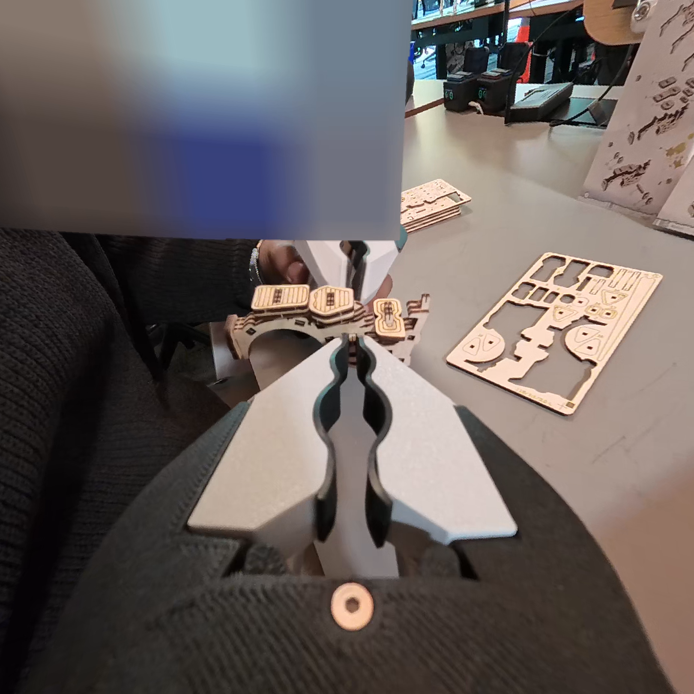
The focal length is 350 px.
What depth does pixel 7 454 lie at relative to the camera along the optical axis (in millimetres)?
142

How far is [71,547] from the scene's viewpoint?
184mm

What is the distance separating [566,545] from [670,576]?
0.491 ft

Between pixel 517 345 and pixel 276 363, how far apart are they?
0.21 meters

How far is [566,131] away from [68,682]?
2.375 ft

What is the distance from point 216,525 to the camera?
63 millimetres

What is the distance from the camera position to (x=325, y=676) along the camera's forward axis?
0.134ft

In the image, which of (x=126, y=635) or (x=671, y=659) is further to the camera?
(x=671, y=659)

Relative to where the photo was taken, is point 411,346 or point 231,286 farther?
point 231,286

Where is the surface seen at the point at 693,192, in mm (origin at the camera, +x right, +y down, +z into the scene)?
(293, -130, 294)

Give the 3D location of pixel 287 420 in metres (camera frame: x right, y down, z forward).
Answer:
(-0.015, 0.019, 0.088)

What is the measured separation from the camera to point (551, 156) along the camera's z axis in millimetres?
486

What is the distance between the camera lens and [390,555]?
0.18m

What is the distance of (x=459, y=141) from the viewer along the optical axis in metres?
0.63

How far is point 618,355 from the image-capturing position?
0.23m

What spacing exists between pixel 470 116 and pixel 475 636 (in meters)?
0.87

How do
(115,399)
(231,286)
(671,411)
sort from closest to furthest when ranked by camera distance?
(671,411) < (115,399) < (231,286)

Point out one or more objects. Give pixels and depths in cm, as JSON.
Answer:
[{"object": "dark knitted sleeve", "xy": [32, 402], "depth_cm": 16.3}, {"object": "wooden model", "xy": [328, 319], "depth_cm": 14.4}, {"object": "grey worktop", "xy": [499, 170], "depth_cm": 49.6}, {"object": "wooden part sheet", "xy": [553, 330], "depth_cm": 26.3}]
